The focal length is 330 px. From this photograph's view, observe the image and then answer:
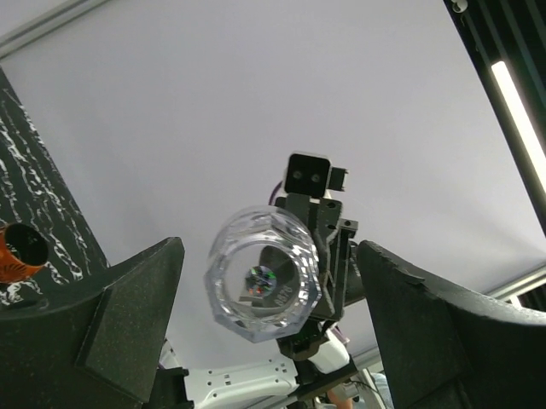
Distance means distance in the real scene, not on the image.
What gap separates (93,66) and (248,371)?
28.91 inches

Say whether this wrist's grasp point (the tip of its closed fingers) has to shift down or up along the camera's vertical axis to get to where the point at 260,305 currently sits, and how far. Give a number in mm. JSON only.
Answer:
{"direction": "down", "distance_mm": 20}

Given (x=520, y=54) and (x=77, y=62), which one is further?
(x=520, y=54)

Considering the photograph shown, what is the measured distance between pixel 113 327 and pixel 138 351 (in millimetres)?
21

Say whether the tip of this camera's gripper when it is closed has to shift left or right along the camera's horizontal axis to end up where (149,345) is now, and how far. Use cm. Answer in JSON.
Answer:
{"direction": "left", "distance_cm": 4.0}

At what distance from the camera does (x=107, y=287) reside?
0.285 feet

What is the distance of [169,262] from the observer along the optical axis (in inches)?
5.09

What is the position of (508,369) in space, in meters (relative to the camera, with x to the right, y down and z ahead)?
(0.041, 0.028, 0.057)

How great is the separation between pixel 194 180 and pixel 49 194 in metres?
0.290

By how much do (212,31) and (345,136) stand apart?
389mm

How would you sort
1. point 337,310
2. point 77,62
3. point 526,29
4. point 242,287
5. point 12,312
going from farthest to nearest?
point 526,29 → point 77,62 → point 337,310 → point 242,287 → point 12,312

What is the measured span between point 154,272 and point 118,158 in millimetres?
746

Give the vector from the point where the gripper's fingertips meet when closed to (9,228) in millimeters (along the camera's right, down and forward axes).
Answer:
(-365, 10, 307)

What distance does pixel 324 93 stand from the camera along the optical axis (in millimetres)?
764

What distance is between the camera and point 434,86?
0.761 meters

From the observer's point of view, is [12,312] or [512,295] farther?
[512,295]

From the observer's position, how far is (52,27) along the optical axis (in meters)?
0.741

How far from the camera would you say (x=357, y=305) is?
806 millimetres

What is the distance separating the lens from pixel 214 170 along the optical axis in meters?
0.777

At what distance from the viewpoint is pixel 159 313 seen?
0.119 meters

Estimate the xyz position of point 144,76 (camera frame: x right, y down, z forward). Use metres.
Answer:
(-0.298, -0.302, 0.758)

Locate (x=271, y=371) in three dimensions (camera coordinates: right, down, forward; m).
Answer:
(-0.004, 0.275, 0.555)

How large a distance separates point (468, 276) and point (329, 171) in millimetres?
668

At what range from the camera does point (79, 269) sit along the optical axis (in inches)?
25.02

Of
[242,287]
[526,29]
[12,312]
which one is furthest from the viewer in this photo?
[526,29]

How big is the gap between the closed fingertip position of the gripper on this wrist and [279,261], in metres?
0.017
